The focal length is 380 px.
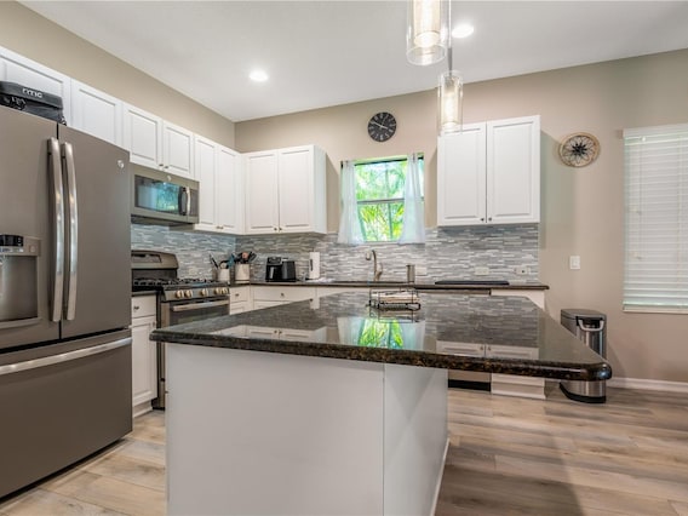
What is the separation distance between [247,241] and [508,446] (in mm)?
3517

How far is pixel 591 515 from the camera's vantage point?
1.70 meters

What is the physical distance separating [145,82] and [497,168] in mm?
3372

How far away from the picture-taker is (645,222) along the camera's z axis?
11.4ft

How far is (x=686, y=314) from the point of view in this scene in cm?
337

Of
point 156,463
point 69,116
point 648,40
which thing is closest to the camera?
point 156,463

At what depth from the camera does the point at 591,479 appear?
198 cm

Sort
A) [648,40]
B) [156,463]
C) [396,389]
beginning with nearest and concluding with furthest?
1. [396,389]
2. [156,463]
3. [648,40]

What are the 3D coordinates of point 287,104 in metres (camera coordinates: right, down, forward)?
(-0.65, -1.75, 4.28)

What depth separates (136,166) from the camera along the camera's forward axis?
293 centimetres

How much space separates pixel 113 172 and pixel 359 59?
7.45ft

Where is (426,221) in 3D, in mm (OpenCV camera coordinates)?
(877, -394, 4053)

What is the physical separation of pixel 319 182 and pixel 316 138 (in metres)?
0.60

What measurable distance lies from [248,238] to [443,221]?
94.2 inches

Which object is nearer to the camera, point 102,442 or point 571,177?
point 102,442

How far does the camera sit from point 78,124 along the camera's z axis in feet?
8.25

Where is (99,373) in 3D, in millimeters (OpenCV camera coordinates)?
(-1419, 672, 2128)

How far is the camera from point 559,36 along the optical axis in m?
3.12

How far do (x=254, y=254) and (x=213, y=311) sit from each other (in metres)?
1.41

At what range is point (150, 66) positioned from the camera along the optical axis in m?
3.33

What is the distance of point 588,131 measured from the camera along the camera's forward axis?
361 centimetres

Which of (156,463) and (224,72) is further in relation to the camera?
(224,72)

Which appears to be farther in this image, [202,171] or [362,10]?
[202,171]
